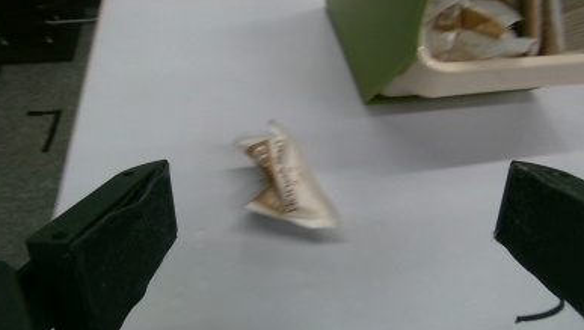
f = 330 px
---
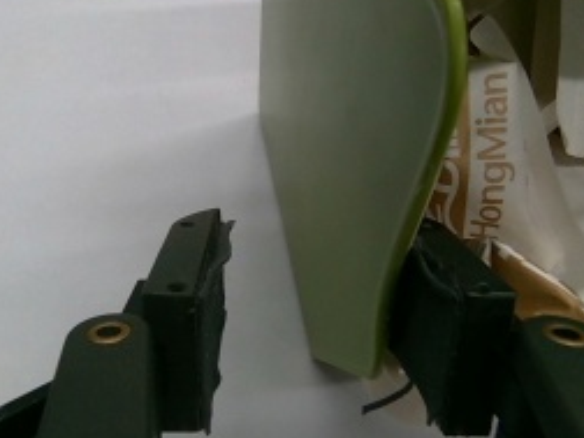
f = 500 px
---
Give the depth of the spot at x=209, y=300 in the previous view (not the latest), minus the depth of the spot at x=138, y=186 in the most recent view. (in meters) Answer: -0.051
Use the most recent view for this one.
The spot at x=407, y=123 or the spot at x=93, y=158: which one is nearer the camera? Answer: spot at x=407, y=123
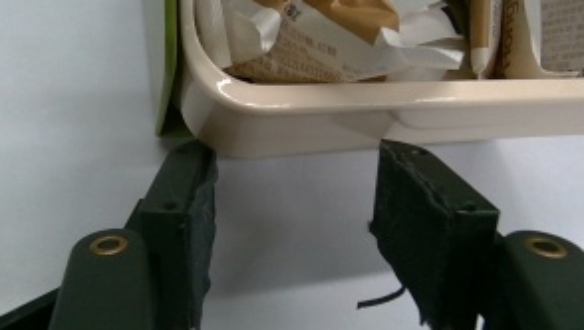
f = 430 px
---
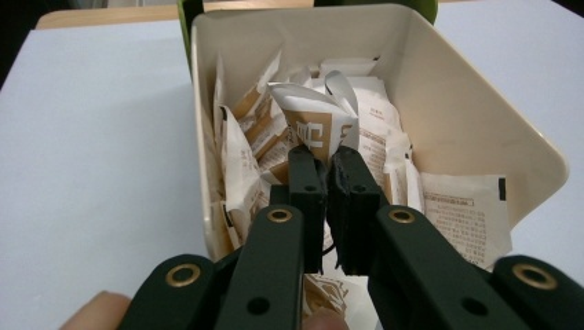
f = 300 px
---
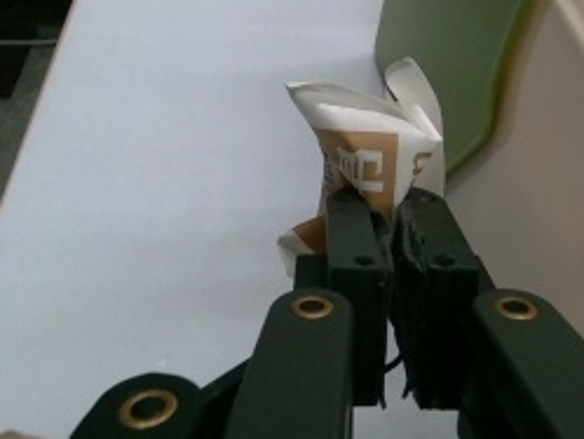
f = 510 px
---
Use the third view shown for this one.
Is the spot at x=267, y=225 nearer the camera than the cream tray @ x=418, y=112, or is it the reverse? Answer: cream tray @ x=418, y=112
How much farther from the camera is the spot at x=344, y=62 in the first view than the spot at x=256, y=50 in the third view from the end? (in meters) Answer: 0.160
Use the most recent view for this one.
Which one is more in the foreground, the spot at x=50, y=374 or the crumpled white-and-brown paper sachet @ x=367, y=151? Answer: crumpled white-and-brown paper sachet @ x=367, y=151
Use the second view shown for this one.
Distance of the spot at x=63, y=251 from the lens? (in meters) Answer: 0.181
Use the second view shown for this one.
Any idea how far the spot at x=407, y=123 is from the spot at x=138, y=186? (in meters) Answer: 0.158
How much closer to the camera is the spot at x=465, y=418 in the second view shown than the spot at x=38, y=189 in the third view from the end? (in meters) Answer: 0.045
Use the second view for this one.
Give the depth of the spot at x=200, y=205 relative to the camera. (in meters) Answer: 0.198
